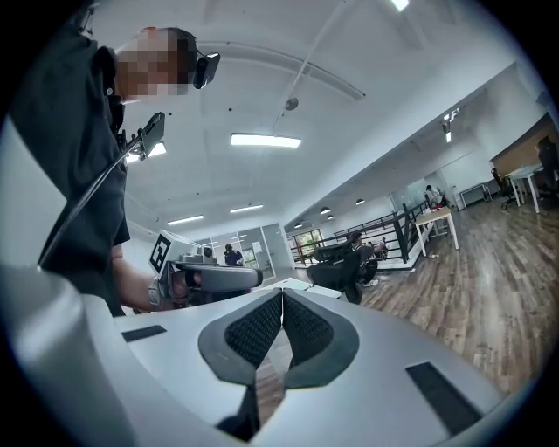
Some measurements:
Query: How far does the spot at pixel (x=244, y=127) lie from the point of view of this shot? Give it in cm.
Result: 218.8 centimeters
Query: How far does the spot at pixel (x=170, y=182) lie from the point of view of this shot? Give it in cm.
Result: 270.0 centimeters
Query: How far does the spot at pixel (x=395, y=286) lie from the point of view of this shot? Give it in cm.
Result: 148.1 centimeters
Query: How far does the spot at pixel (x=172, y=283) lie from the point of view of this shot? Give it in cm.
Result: 15.2 centimeters
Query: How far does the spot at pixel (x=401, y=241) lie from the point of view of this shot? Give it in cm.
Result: 185.8 centimeters
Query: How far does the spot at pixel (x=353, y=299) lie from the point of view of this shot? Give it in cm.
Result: 107.2 centimeters
